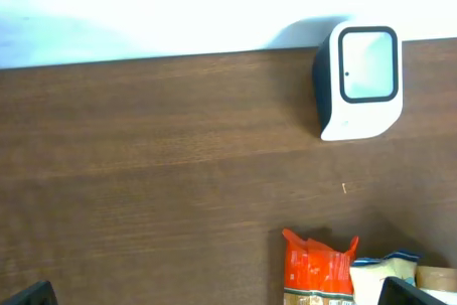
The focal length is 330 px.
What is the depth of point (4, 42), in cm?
37.9
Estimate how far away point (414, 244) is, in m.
0.42
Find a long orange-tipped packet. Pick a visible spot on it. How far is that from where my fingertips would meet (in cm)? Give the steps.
Where the fingertips would meet: pixel (217, 297), depth ~ 9.5 cm
Long orange-tipped packet: pixel (320, 303), depth ~ 35.2 cm
Ahead = object depth - fingertip depth = 35.2 - 9.5 = 25.7 cm
Right of the fingertips ~ 10.8 cm
Down from the fingertips ~ 9.7 cm
Straight-line distance = sqrt(ahead**2 + right**2 + down**2) = sqrt(25.7**2 + 10.8**2 + 9.7**2) = 29.5 cm
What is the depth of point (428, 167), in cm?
44.4
